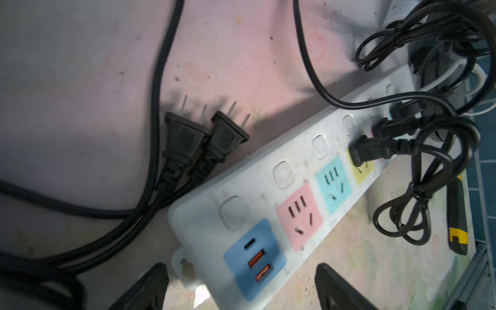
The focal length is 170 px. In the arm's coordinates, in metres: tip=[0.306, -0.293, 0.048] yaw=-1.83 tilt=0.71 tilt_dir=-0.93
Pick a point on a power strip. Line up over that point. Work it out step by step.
Power strip: at (250, 224)
Going straight down, the gripper lands at: (240, 263)
Gap right in the picture ≈ 0.007 m
Gap up in the picture ≈ 0.019 m
Picture right, in the arm's axes = (cos(yaw), sin(yaw)) = (cos(-1.83), sin(-1.83)) = (-0.256, -0.967)
Picture up, in the arm's axes = (-sin(yaw), cos(yaw)) = (0.967, -0.256)
Move = gap right · picture right + gap up · picture up = 0.007 · (-0.256, -0.967) + 0.019 · (0.967, -0.256) = (0.017, -0.012) m
Goal = tip + move = (0.306, -0.293) + (0.017, -0.012) = (0.323, -0.305) m
Distance to move = √(0.017² + (-0.012)²) = 0.021 m
Lined up to begin with (within 0.02 m)? 0.021 ≥ 0.02, so no
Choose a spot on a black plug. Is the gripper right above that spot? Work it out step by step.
Black plug: at (228, 134)
Going straight down, the gripper lands at: (240, 263)
Gap right in the picture ≈ 0.001 m
Gap up in the picture ≈ 0.072 m
Picture right, in the arm's axes = (cos(yaw), sin(yaw)) = (cos(-1.83), sin(-1.83)) = (-0.256, -0.967)
Picture up, in the arm's axes = (-sin(yaw), cos(yaw)) = (0.967, -0.256)
Move = gap right · picture right + gap up · picture up = 0.001 · (-0.256, -0.967) + 0.072 · (0.967, -0.256) = (0.069, -0.019) m
Goal = tip + move = (0.306, -0.293) + (0.069, -0.019) = (0.375, -0.312) m
Distance to move = √(0.069² + (-0.019)²) = 0.072 m
Lined up (within 0.02 m)? 0.072 ≥ 0.02, so no
